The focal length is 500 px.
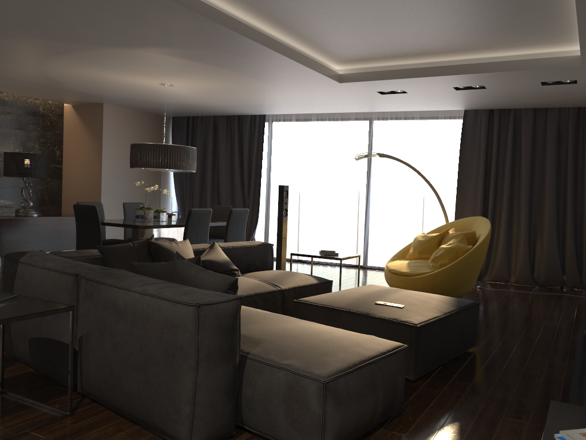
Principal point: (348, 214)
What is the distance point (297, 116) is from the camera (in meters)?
8.77

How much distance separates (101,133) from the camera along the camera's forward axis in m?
8.04

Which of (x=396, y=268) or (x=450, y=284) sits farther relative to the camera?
(x=396, y=268)

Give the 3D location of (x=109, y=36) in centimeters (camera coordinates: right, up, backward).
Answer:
(-212, 158, -448)

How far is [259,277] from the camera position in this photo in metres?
4.41

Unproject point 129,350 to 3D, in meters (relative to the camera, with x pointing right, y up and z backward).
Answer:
(-1.05, -0.64, -2.40)

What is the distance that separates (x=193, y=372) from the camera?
86.5 inches

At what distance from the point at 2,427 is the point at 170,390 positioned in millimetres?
907

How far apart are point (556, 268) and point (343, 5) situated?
4904 millimetres

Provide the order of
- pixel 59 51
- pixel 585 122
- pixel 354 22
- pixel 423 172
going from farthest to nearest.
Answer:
pixel 423 172, pixel 585 122, pixel 59 51, pixel 354 22

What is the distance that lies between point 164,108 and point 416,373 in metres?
6.75

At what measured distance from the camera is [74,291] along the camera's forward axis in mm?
2825

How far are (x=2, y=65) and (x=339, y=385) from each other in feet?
19.0

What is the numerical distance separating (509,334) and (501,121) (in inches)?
148

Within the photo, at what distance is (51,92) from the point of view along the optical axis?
729 centimetres

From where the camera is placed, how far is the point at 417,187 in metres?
8.02

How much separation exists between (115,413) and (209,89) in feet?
15.8

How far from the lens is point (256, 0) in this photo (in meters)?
3.98

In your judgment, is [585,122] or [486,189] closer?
[585,122]

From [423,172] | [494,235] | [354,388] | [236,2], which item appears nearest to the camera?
[354,388]

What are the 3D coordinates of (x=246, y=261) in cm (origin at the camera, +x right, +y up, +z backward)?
(-98, -45, -485)

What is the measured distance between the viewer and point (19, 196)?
786cm

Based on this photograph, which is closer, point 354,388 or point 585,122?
point 354,388
